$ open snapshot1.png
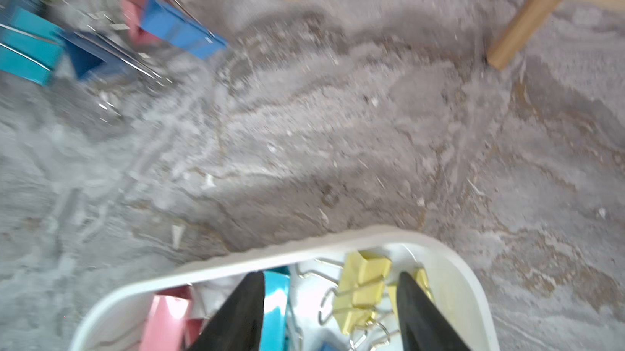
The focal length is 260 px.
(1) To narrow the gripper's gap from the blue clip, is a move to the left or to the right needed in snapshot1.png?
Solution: Left.
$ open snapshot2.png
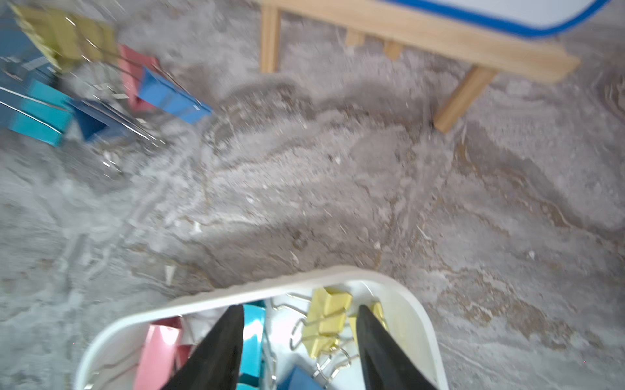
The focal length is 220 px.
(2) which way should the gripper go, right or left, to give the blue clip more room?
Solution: Right.
